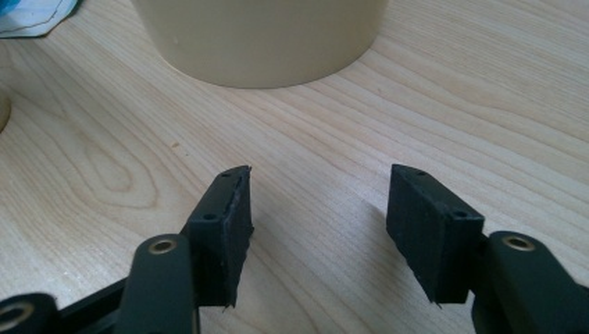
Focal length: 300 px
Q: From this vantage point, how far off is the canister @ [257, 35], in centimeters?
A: 11.9 centimeters.
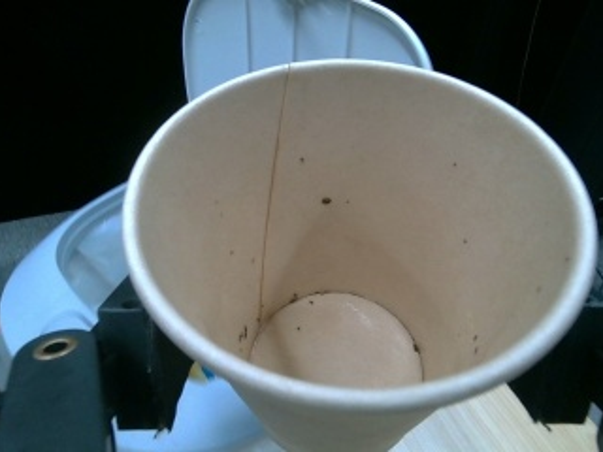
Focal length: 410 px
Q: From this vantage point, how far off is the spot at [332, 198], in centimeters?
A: 11.8 centimeters.
